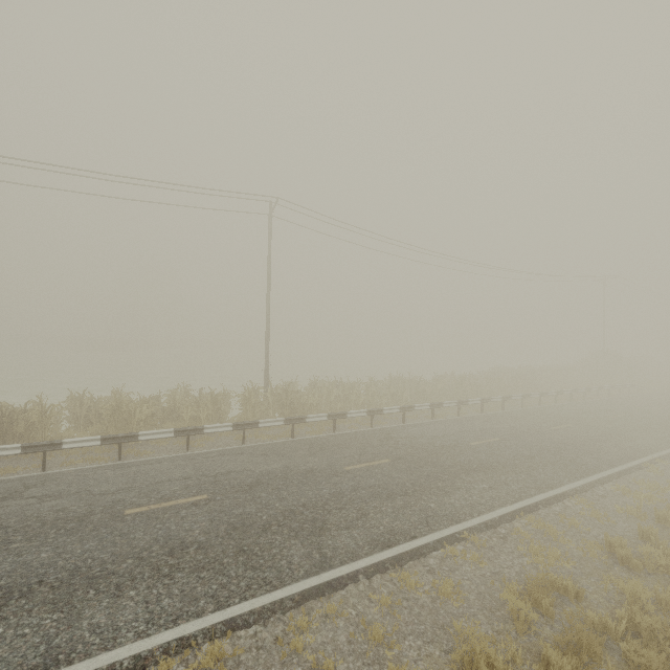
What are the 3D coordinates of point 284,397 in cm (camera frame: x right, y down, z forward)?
(-245, 300, 1614)

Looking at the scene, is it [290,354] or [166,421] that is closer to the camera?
[166,421]

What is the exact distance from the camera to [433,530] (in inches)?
300

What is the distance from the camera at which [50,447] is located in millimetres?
9930

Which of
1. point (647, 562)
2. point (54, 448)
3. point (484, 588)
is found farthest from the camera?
point (54, 448)

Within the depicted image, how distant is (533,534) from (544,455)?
5596mm

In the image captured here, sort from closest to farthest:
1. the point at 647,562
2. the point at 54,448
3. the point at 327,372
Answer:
the point at 647,562 → the point at 54,448 → the point at 327,372

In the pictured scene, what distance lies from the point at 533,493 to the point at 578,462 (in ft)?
13.1

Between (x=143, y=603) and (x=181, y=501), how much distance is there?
298 centimetres

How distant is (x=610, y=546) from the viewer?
7352mm

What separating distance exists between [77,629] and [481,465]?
1079cm

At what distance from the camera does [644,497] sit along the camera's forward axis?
9.84 metres

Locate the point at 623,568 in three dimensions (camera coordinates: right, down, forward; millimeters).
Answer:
(5882, 4772, 6832)

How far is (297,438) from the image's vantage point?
44.9 ft

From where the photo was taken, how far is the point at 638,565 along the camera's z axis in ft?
22.1

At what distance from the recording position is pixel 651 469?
12.1 m

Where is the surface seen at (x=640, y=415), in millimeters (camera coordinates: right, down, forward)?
(18247, 4789, 20031)

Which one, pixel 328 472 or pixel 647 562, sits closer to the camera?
pixel 647 562

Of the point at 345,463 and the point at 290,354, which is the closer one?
the point at 345,463

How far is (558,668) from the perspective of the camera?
451cm

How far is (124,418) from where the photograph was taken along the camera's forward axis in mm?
12688
